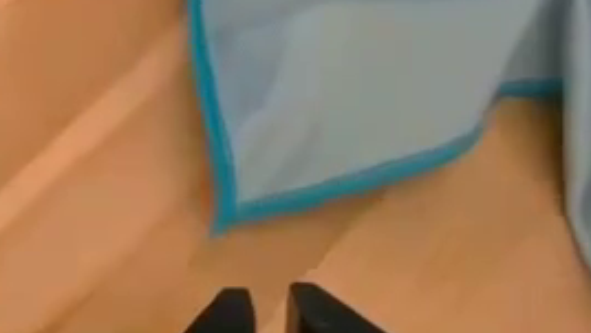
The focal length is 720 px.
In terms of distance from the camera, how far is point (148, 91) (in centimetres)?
24.8

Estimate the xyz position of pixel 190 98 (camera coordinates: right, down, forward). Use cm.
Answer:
(-3.8, -2.4, 25.1)

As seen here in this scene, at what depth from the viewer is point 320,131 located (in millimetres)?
260

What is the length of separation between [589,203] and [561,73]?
5.1 cm

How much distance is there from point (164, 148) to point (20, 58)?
5.9cm

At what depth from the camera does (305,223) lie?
0.824 feet

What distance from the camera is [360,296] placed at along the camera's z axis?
250 mm

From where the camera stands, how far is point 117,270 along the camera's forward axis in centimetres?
23.1

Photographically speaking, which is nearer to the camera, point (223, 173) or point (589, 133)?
point (223, 173)

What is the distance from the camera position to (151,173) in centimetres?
24.1

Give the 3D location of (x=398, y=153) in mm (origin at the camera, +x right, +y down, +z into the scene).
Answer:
(36, -4, 265)

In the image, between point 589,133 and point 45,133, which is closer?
point 45,133

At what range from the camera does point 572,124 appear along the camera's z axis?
0.284 meters

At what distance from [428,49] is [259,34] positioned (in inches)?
2.53

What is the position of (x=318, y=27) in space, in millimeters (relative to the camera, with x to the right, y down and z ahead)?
(7, -51, 269)

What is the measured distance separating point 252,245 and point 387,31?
9.6cm

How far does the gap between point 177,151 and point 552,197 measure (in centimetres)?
13.9

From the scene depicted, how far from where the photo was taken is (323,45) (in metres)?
0.268

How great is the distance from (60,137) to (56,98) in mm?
14

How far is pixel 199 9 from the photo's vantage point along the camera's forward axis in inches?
10.04

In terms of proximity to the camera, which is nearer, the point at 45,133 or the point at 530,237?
the point at 45,133
